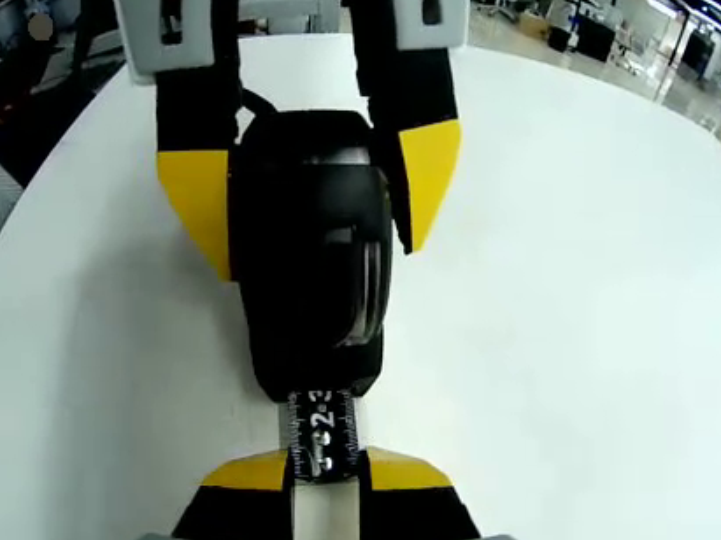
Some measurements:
<question>Which is closest to the camera between point (197, 333) and point (585, 193)?</question>
<answer>Should be point (197, 333).</answer>
<question>Estimate, in the real 3D scene, the distance from point (90, 109) to point (339, 206).</question>
<answer>It's about 341 mm.</answer>
<question>I'm trying to tell which is farther from the camera, point (271, 432) or point (627, 225).</question>
<answer>Point (627, 225) is more distant.</answer>
<question>Which one is closer to the lens, point (90, 109) or point (239, 386), in this image?</question>
<answer>Point (239, 386) is in front.</answer>
<question>Please report the distance between the lens and point (339, 206).</question>
<answer>Around 92 mm.</answer>
<question>Point (271, 432) and point (627, 225): distance?</question>
<answer>That's roughly 277 mm.</answer>
